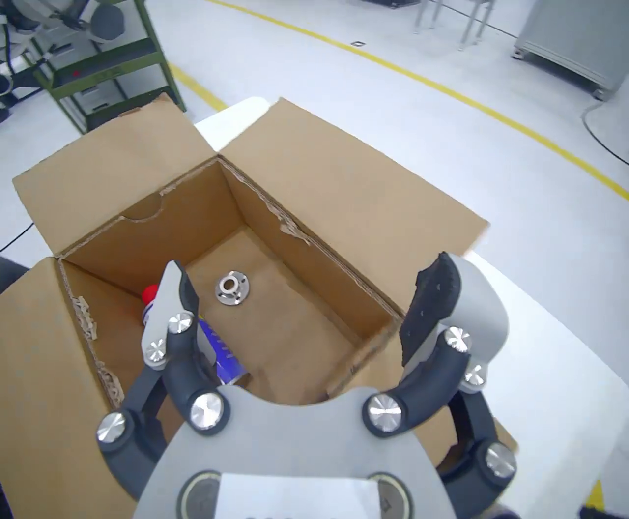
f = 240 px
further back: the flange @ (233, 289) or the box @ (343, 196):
the flange
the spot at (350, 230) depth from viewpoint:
23 centimeters
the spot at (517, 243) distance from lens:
110 centimeters
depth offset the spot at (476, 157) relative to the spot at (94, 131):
109 centimeters
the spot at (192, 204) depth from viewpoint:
33 centimeters
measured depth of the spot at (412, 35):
219 centimeters
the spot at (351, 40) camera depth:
213 centimeters
